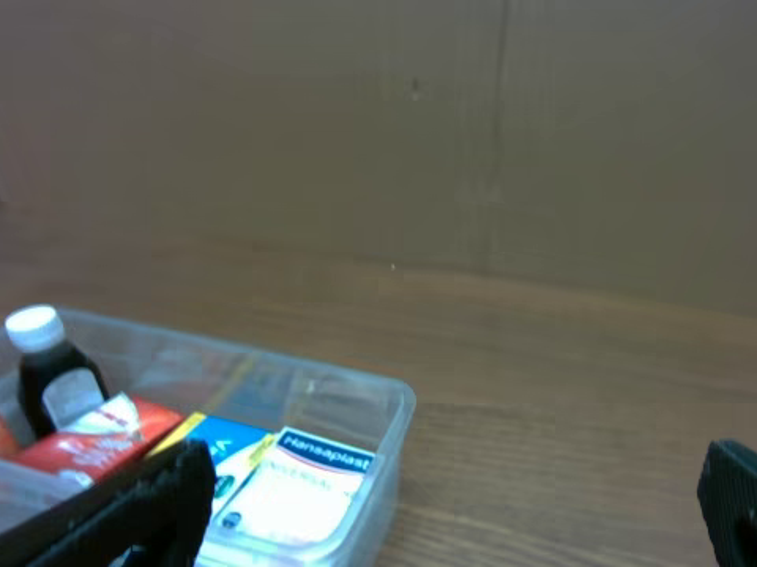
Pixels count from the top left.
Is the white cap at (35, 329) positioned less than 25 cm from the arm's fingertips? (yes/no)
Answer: no
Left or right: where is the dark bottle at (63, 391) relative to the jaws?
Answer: left
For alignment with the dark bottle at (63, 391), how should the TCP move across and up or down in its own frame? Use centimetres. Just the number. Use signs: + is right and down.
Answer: (-28.9, 16.0)
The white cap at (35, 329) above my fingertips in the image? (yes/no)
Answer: yes
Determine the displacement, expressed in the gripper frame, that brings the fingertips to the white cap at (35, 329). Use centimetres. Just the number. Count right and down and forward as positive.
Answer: (-29.3, 10.8, 23.6)
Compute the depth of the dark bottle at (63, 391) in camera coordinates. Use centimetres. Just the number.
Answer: 37.7
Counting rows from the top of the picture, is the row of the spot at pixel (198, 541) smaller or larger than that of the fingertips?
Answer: larger
